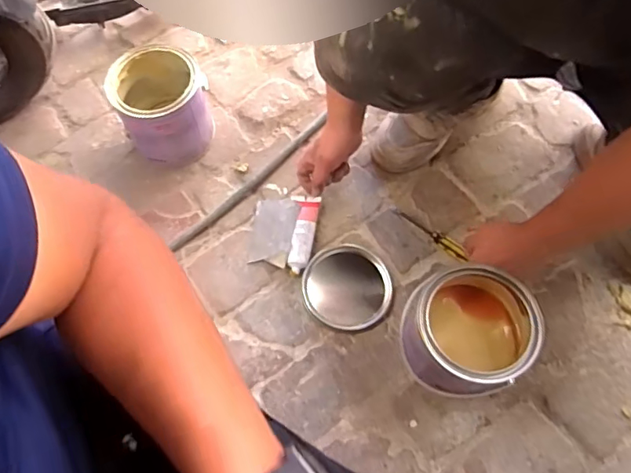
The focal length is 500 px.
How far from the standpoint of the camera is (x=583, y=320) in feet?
2.769

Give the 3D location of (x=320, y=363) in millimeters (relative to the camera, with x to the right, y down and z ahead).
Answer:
(7, 204, 814)

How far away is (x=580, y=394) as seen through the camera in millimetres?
794

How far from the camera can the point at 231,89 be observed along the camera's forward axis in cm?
102.8

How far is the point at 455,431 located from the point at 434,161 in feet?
1.532

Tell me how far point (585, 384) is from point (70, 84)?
110.9cm

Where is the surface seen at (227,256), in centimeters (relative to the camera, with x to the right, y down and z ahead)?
(-15.6, 3.5, 87.9)

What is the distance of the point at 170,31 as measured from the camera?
109.2 centimetres

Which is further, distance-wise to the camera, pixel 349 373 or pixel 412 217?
pixel 412 217

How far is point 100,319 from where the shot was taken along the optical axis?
1.039 feet

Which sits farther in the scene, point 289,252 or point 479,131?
point 479,131

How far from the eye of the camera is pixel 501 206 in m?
0.920

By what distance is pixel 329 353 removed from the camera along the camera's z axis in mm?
820

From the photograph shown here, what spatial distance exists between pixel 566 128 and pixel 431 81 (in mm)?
515

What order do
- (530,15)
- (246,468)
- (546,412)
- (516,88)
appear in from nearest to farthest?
(246,468)
(530,15)
(546,412)
(516,88)

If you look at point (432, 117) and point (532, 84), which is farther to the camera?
point (532, 84)

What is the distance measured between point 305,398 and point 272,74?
25.32 inches

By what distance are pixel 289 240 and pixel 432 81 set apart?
378 mm

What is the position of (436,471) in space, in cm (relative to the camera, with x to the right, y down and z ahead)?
(17.5, 34.3, 75.6)

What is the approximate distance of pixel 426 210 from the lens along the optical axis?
92.0 cm

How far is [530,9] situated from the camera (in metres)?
0.491

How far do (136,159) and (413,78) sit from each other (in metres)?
0.602

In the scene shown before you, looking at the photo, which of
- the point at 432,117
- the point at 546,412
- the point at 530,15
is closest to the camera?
the point at 530,15
